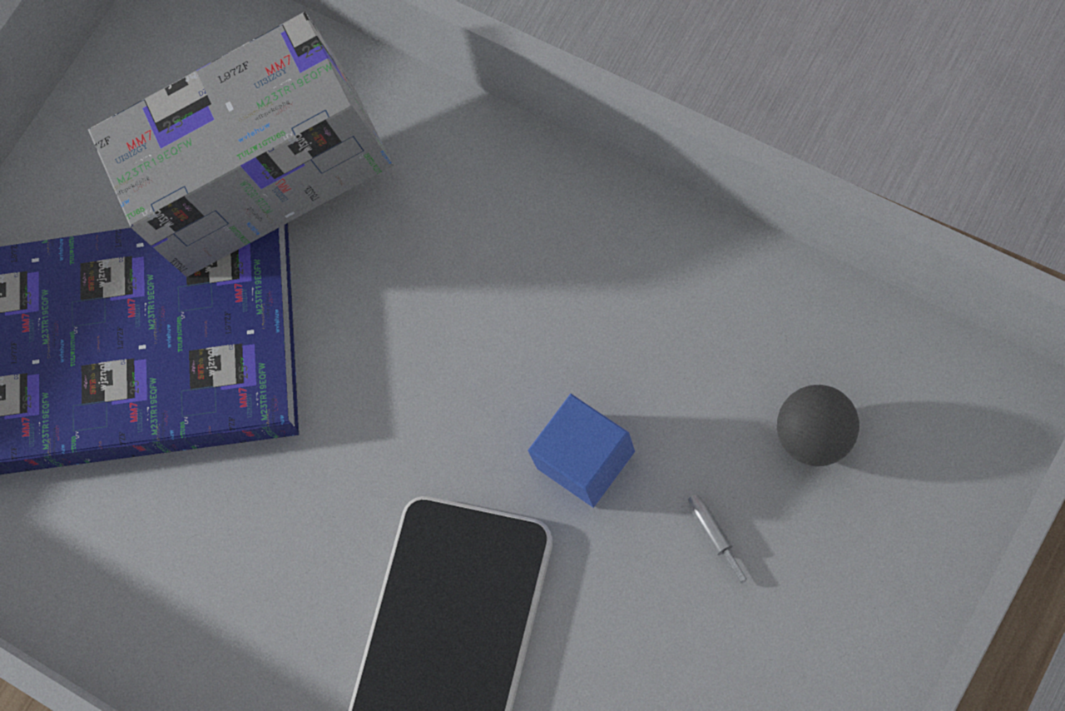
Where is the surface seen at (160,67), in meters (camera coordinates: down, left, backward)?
(-0.162, 0.209, -1.064)

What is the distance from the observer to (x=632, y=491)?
0.94m

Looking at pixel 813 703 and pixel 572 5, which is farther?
pixel 572 5

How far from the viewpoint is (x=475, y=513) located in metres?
0.94

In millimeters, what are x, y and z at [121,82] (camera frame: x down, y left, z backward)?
(-153, 231, -1064)

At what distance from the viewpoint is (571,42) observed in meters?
1.93

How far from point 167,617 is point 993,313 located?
0.44 meters

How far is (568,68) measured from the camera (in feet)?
3.10

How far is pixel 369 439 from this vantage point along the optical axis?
3.193 ft

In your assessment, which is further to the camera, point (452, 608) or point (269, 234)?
point (269, 234)

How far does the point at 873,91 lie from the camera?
6.106 feet

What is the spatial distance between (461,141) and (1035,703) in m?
0.89

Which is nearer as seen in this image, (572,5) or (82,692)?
(82,692)

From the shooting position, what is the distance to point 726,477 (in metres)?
0.94

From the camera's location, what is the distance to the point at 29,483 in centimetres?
99.2

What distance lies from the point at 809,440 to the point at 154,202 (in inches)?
13.27

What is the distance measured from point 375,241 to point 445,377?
8.7cm
